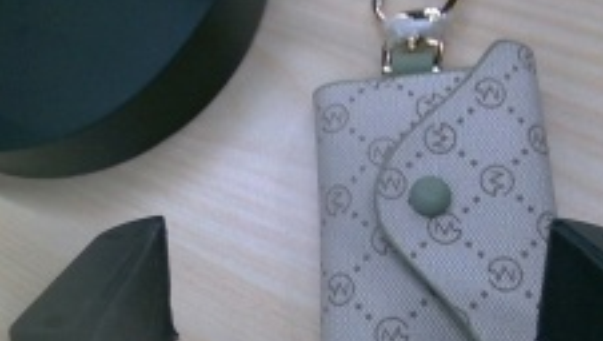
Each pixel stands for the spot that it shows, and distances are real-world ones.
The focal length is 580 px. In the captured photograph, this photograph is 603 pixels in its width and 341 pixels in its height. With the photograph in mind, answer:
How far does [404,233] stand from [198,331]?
0.237ft

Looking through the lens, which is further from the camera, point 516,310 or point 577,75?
point 577,75

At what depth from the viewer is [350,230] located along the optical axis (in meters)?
0.152

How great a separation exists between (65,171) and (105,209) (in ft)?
0.059

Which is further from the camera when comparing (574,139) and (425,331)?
(574,139)

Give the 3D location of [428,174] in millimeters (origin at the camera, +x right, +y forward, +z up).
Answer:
(32, 147, -1)

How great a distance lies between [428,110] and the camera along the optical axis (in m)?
0.159

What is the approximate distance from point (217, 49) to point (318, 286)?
7.9 centimetres

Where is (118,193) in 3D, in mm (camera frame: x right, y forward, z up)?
(-60, 192, -8)

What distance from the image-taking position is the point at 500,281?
13.6 centimetres

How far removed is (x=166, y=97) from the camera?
0.578 feet

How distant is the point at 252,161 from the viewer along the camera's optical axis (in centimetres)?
18.6

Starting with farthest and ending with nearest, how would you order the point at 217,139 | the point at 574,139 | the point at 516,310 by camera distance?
the point at 217,139 → the point at 574,139 → the point at 516,310

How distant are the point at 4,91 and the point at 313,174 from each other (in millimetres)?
118

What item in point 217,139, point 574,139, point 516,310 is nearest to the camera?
point 516,310

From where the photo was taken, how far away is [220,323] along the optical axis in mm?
172

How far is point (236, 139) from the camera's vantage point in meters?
0.190

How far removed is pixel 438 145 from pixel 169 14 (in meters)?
0.110

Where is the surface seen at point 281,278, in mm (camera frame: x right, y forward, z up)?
(-6, 173, -33)

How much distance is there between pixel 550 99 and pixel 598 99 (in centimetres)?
1.3

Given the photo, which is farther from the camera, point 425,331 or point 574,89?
point 574,89

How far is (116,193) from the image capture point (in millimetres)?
192

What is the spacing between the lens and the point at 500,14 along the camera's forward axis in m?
0.187
